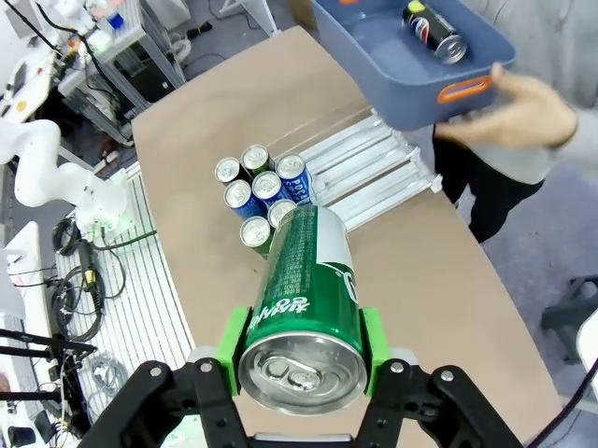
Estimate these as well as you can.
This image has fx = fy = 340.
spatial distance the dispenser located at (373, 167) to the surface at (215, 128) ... 16 inches
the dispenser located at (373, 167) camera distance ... 27 inches
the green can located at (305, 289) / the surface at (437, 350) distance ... 21 inches
